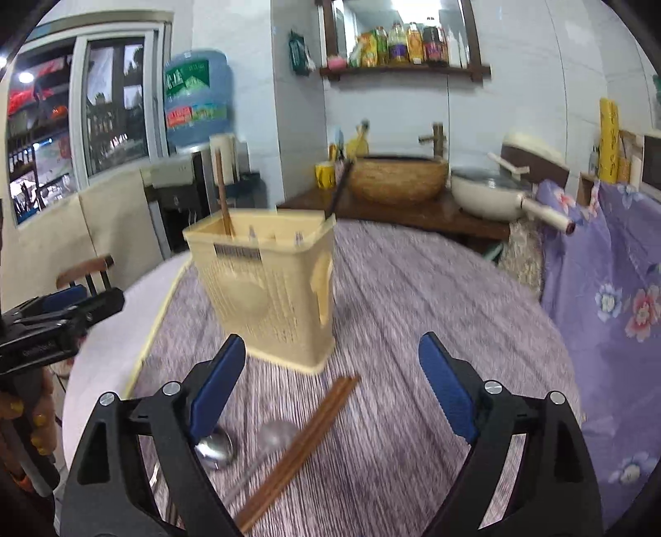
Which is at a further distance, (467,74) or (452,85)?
(452,85)

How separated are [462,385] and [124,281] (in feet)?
3.681

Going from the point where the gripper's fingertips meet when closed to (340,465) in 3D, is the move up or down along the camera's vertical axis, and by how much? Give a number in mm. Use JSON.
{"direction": "down", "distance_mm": 129}

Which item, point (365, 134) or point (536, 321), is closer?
point (536, 321)

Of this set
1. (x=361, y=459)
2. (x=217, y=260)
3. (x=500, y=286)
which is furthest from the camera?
(x=500, y=286)

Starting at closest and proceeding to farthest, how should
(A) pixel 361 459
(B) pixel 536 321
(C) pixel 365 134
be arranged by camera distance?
(A) pixel 361 459, (B) pixel 536 321, (C) pixel 365 134

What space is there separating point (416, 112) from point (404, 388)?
1.091m

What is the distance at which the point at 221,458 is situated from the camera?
155 millimetres

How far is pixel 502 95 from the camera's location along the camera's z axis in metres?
0.702

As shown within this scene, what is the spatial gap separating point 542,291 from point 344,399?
0.661m

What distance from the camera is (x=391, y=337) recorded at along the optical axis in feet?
0.975

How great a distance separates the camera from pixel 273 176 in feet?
2.997

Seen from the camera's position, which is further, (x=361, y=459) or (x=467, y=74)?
(x=467, y=74)

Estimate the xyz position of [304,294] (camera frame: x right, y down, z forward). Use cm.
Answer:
(-2.1, 2.2, 20.2)

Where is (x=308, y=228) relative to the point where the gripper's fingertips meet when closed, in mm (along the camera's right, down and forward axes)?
(-23, -73, 114)

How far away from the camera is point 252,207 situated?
1009 millimetres

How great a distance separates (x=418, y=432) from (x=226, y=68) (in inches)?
45.55

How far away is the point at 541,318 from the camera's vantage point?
28.3 centimetres

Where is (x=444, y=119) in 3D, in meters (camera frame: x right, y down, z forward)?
(0.486, -0.629, 0.879)

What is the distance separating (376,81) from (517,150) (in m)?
0.675

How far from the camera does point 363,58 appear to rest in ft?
2.638

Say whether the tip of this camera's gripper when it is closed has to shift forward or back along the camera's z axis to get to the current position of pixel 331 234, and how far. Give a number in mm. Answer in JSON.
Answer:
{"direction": "forward", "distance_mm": 88}

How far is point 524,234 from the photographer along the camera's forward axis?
0.578 m

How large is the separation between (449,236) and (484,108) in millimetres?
650

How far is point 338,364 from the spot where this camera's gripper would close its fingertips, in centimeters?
15.5

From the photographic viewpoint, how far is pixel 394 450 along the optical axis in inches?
6.78

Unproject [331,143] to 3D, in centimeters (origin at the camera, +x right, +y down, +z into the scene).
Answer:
(0.3, -57.2, 108.9)
